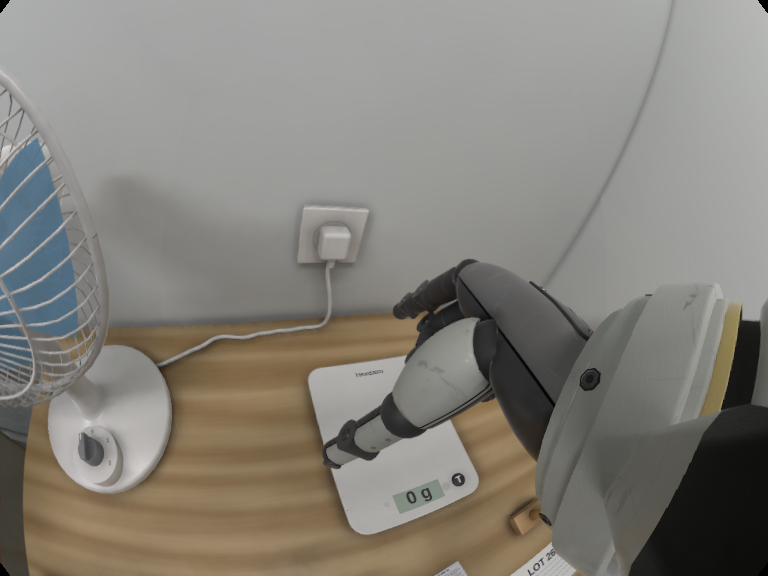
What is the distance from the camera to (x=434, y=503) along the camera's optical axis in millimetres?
255

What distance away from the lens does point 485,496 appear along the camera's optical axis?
0.932 ft

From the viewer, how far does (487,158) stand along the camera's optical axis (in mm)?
355

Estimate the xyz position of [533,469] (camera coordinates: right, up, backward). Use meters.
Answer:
(0.223, -0.270, -0.323)

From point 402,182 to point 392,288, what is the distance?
190mm

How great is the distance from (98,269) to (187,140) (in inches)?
7.12

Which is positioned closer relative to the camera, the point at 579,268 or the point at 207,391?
the point at 207,391

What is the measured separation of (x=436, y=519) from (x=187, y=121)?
1.671 ft

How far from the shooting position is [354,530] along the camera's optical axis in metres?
0.227

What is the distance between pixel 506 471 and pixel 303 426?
0.934ft

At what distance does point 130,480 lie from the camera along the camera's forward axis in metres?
0.167

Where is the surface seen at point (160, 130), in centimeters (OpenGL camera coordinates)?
(-22.4, 15.8, -19.1)

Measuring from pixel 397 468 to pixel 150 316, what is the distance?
0.410 meters

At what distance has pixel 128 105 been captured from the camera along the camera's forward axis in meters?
0.156

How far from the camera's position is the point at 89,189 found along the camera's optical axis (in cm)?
18.3

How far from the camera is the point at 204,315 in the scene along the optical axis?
0.373m

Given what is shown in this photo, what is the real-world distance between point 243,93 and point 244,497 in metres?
0.413

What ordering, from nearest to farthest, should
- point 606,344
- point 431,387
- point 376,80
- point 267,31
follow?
point 606,344 < point 431,387 < point 267,31 < point 376,80

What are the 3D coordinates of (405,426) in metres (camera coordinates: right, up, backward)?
(0.007, -0.045, -0.085)

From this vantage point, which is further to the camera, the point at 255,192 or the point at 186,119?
the point at 255,192

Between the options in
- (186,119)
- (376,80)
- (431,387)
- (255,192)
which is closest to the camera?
(431,387)

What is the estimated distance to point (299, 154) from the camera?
0.899ft

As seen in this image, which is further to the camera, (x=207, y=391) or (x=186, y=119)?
(x=207, y=391)
